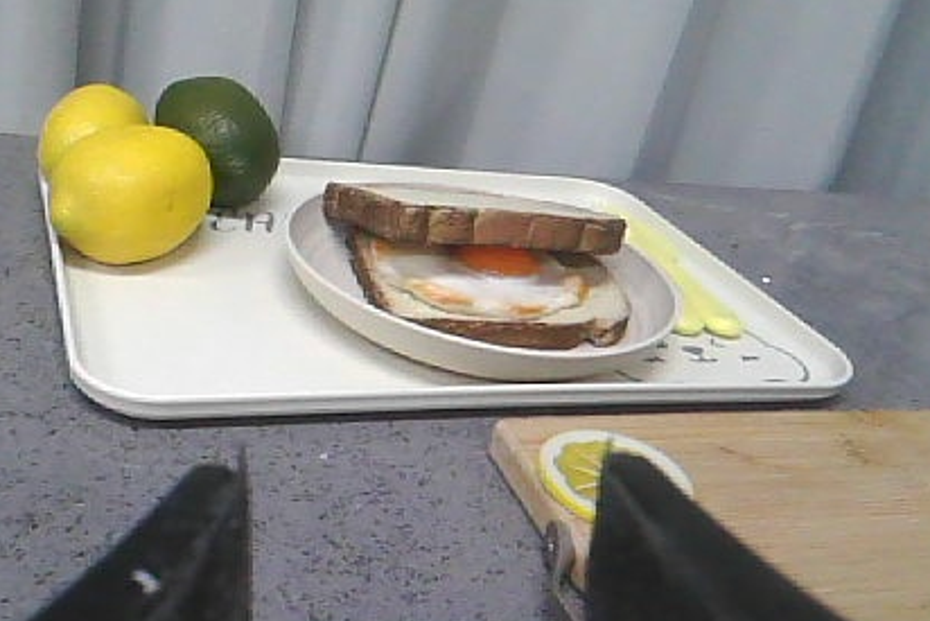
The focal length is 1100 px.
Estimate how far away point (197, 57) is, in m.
0.693
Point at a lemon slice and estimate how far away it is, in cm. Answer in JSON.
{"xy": [572, 457], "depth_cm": 41.5}
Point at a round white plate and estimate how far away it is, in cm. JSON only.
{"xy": [590, 360], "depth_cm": 48.2}
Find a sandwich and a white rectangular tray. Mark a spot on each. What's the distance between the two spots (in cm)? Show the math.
Sandwich: pixel (461, 263), depth ~ 52.5 cm
White rectangular tray: pixel (211, 330), depth ~ 48.5 cm
Offset across the image ~ 11.6 cm
Depth offset = 52.5 - 48.5 = 4.0 cm
Total distance = sqrt(offset across the image**2 + depth offset**2) = sqrt(11.6**2 + 4.0**2) = 12.3 cm
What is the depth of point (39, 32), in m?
0.652
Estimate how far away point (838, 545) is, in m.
0.403
